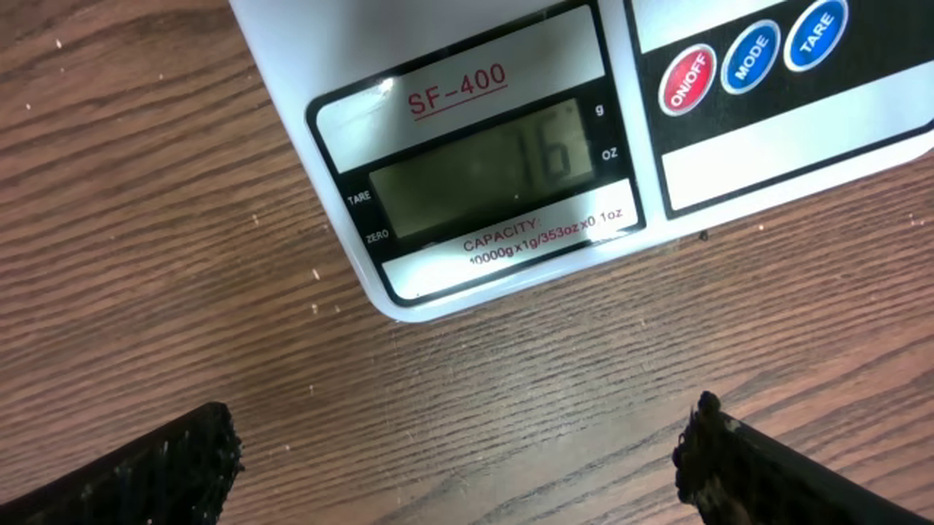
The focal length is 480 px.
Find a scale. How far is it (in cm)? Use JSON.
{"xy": [533, 136], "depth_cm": 11.0}
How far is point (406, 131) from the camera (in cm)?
10.9
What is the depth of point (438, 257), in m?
0.122
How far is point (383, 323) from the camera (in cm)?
14.4
